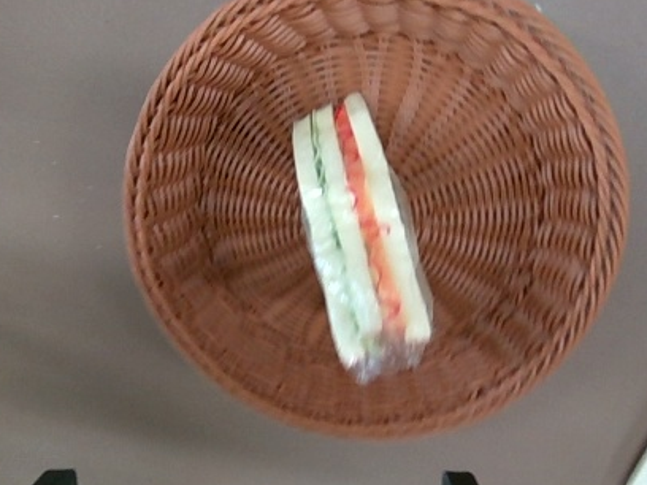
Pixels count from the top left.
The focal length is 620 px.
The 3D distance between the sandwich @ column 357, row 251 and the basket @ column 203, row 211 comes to 142 mm.
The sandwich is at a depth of 316 mm.
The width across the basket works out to 286 mm.
